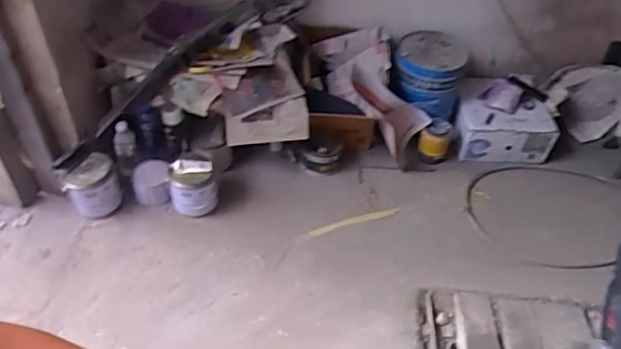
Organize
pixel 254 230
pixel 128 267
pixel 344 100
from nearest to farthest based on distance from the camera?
1. pixel 128 267
2. pixel 254 230
3. pixel 344 100

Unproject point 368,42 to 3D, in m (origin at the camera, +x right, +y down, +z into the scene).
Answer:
(0.232, -0.530, 2.113)

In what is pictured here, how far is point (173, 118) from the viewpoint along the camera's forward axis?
1.74 meters

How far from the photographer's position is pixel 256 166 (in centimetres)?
194.4

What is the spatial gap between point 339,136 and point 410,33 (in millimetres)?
631

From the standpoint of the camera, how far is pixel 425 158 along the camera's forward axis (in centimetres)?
209.5

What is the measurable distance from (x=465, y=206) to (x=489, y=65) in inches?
26.62

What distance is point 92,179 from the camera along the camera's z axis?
1.66 metres

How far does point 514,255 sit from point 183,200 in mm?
1178

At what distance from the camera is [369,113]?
1.90 meters

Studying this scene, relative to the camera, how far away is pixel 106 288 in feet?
5.28

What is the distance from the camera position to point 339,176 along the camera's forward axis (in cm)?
199.8

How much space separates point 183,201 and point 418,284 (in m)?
0.82

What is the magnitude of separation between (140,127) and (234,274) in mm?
623

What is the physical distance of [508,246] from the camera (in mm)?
1896

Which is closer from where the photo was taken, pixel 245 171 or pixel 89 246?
pixel 89 246

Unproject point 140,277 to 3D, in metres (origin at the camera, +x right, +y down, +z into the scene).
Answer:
(-0.520, 0.316, 1.607)

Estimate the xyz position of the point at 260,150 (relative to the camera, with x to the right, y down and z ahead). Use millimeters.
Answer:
(-188, -91, 1969)

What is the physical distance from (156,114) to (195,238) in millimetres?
445

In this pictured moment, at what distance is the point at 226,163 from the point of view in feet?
6.22

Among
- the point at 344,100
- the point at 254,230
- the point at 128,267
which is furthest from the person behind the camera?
the point at 344,100

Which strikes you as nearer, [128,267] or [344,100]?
[128,267]

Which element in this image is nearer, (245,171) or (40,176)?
(40,176)
